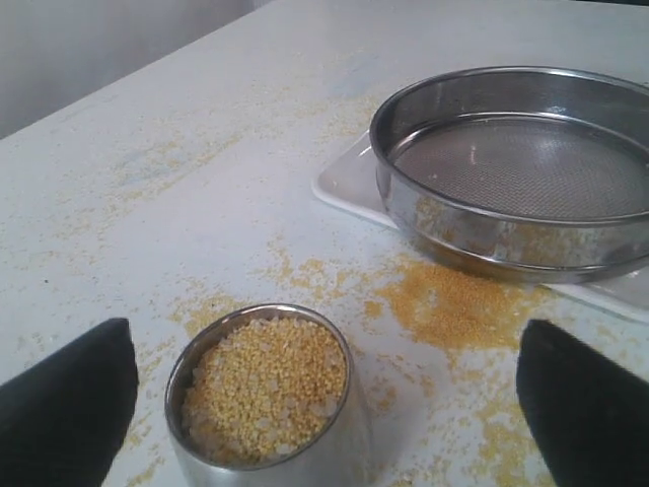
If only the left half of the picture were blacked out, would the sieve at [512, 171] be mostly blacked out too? No.
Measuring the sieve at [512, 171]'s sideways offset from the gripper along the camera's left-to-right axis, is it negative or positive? Positive.
